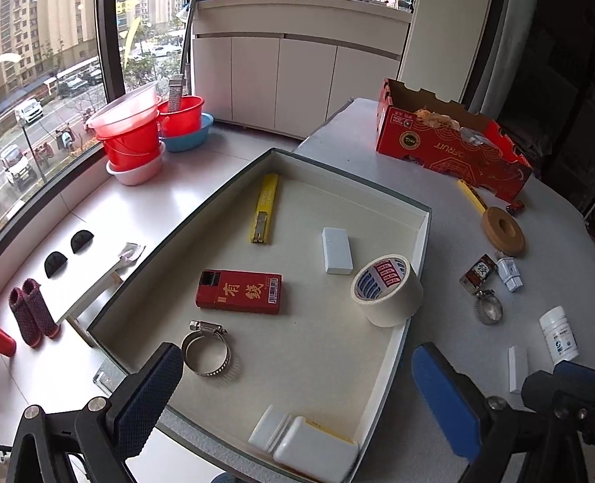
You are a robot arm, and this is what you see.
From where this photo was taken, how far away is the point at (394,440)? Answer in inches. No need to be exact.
around 6 inches
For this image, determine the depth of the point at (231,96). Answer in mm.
around 1396 millimetres
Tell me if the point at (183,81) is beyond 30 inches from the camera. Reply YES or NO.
YES
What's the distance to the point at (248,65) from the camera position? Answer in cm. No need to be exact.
around 122 centimetres
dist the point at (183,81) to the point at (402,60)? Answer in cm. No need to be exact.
around 109 centimetres
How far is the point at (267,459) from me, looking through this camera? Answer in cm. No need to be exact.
around 12 centimetres
